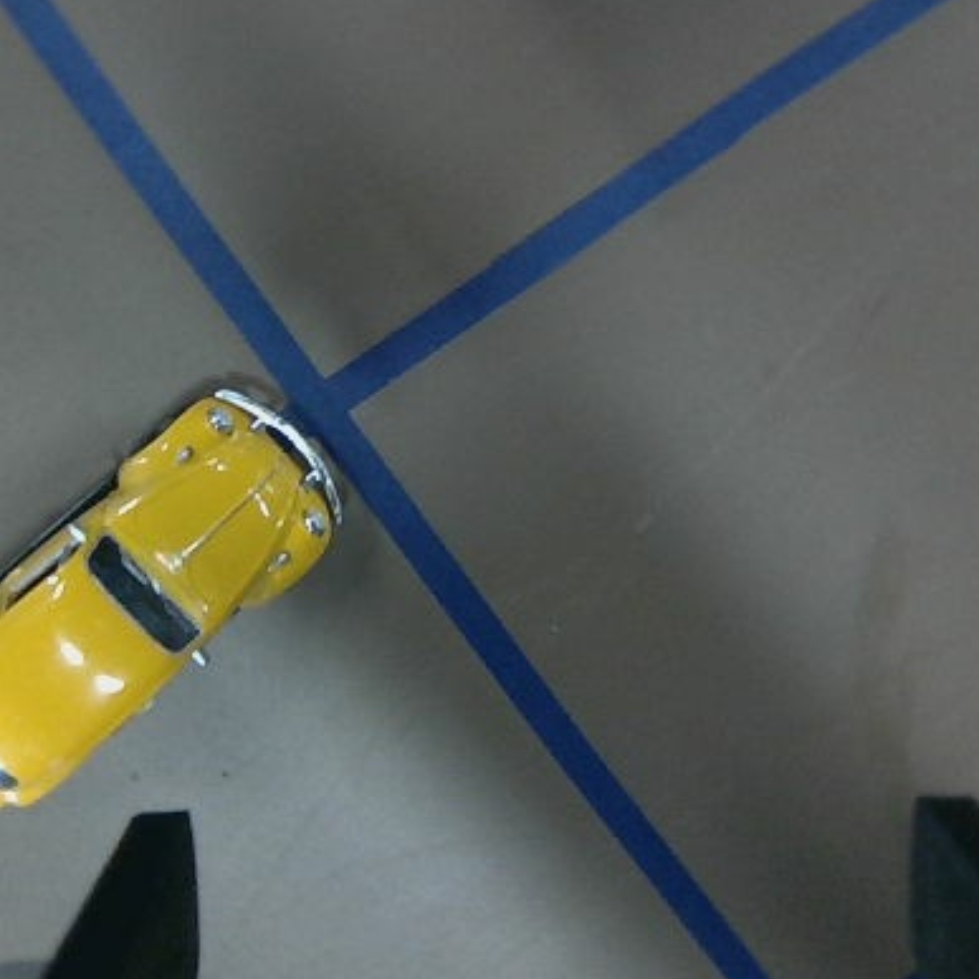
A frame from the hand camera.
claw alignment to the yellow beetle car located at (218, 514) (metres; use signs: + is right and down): [-0.066, -0.023]
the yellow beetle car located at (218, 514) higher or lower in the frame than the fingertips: higher
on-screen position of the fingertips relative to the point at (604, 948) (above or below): above
